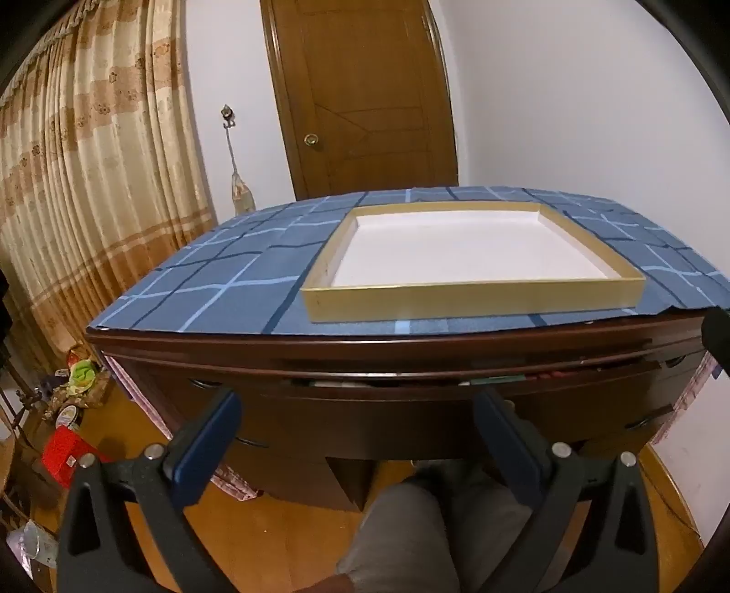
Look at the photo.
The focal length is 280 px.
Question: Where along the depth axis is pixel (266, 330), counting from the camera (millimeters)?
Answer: That's 216mm.

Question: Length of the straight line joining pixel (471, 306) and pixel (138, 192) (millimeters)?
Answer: My estimate is 1492mm.

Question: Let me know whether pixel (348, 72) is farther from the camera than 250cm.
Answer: No.

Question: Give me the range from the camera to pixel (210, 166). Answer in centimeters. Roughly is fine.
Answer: 113cm, roughly.

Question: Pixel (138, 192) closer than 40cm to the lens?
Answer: No.

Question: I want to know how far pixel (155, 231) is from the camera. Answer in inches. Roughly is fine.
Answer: Approximately 43in.

